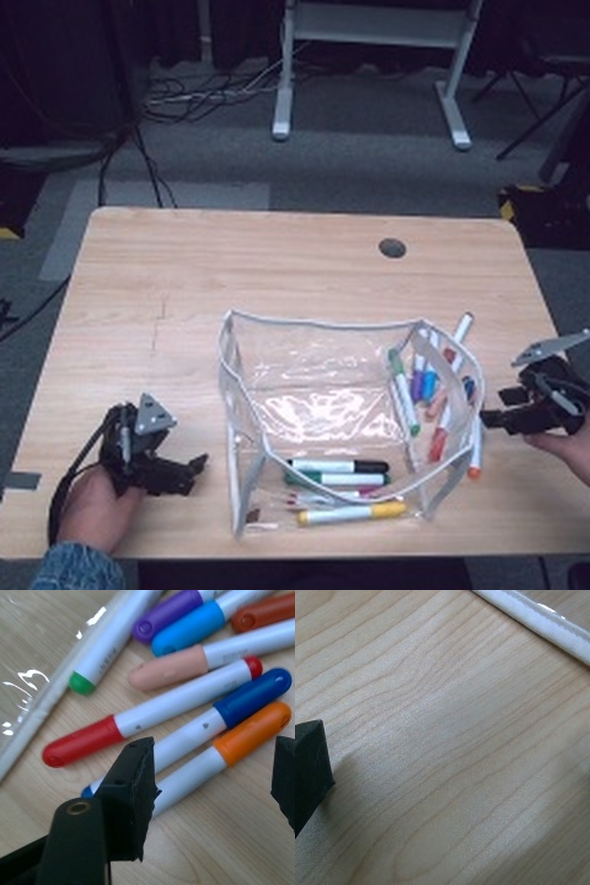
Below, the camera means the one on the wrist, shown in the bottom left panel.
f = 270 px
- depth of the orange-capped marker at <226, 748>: 137 mm
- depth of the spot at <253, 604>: 152 mm
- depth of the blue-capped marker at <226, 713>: 141 mm
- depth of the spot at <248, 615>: 149 mm
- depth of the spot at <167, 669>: 154 mm
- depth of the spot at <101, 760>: 167 mm
